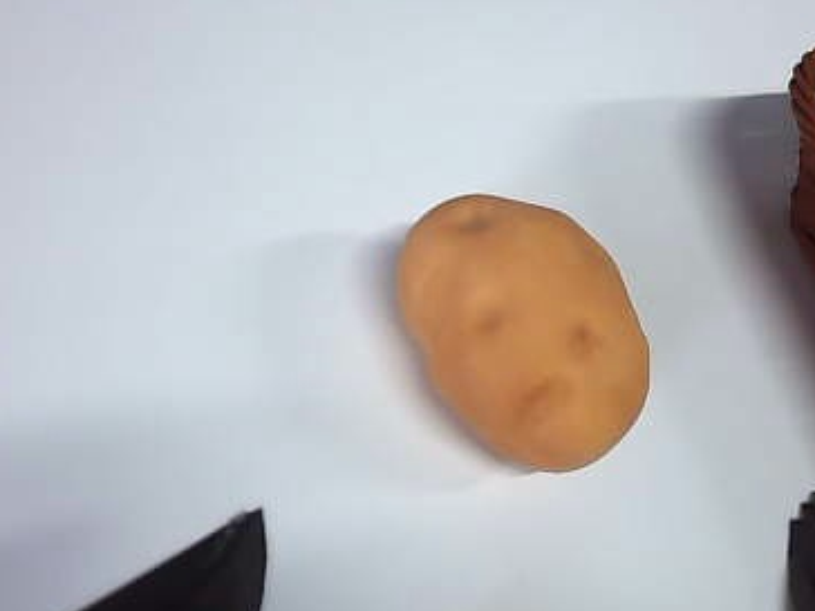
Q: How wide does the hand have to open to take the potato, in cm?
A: about 6.8 centimetres
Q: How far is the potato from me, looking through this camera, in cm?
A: about 29.1 centimetres
